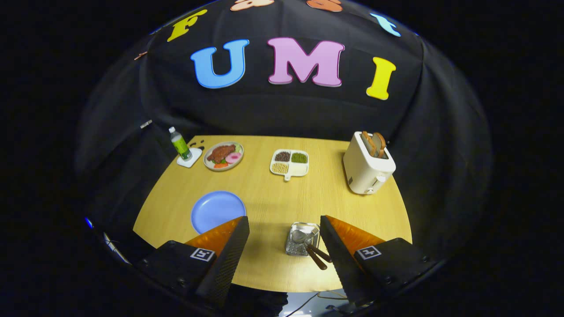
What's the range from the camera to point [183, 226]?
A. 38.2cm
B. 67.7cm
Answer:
A
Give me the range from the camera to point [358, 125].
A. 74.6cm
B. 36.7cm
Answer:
A
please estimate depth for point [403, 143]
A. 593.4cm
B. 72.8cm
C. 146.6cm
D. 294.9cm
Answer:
B
